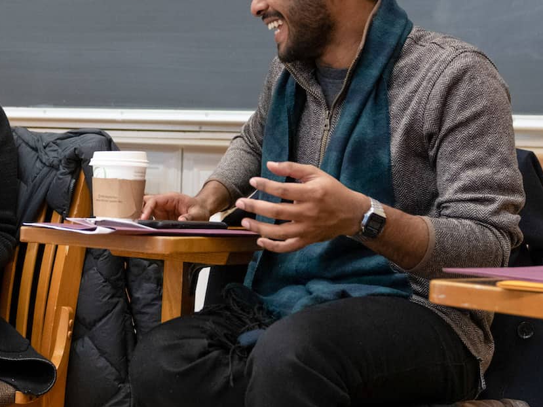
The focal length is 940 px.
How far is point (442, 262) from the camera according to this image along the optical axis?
1.41 meters

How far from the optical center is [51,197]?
190 centimetres

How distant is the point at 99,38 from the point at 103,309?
4.39 feet

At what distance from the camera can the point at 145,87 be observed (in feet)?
9.63

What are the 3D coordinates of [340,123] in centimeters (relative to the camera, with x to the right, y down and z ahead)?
(12, -14, 163)

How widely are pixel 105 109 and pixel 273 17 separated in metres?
1.36

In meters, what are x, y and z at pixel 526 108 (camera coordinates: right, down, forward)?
(0.68, -0.25, 2.60)

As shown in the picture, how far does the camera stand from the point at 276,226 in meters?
1.32

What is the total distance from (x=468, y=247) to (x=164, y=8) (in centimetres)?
174

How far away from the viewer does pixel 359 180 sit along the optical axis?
1604 millimetres

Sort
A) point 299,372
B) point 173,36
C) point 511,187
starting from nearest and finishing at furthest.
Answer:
point 299,372
point 511,187
point 173,36

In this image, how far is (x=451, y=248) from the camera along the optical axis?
4.62ft

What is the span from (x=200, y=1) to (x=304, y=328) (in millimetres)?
1740

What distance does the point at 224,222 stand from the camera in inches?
69.4

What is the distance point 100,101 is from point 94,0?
320 millimetres

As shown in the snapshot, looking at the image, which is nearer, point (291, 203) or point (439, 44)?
point (291, 203)

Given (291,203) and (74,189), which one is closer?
(291,203)

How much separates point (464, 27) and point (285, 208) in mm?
1511

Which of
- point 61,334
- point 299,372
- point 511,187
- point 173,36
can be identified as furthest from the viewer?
point 173,36

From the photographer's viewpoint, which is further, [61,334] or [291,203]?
[61,334]

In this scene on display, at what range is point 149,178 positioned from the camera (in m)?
2.96

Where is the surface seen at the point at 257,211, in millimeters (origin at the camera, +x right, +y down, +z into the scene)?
(-20, 12, 1293)

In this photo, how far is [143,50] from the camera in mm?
2931
